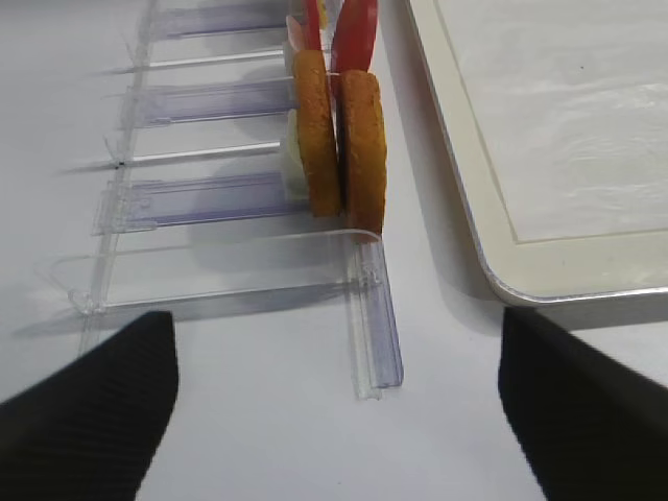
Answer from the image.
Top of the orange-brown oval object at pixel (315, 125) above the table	0.101 meters
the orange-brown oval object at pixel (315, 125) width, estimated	0.018 meters
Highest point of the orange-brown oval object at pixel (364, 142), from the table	0.105 meters
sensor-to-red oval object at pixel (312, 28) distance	0.367 meters
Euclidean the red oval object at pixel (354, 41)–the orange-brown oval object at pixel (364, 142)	0.124 meters
